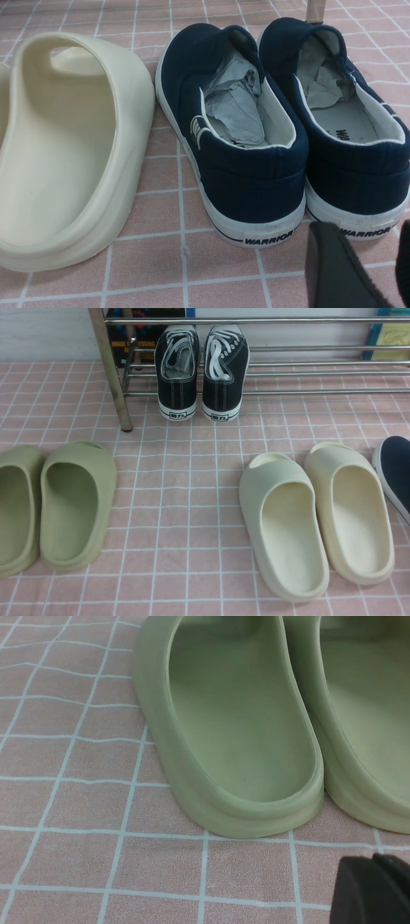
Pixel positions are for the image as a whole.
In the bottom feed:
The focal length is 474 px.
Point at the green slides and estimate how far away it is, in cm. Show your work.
Location: (246, 712)
Endpoints: (152, 735), (299, 693)
Apparent size = √((299 - 152)² + (735 - 693)²) = 153 px
Physical size ≈ 9.7 cm
Depth = focal length × physical size / apparent size = 474 × 9.7 / 153 = 30.1 cm
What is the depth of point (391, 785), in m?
0.268
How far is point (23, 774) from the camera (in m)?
0.310
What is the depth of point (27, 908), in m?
0.242
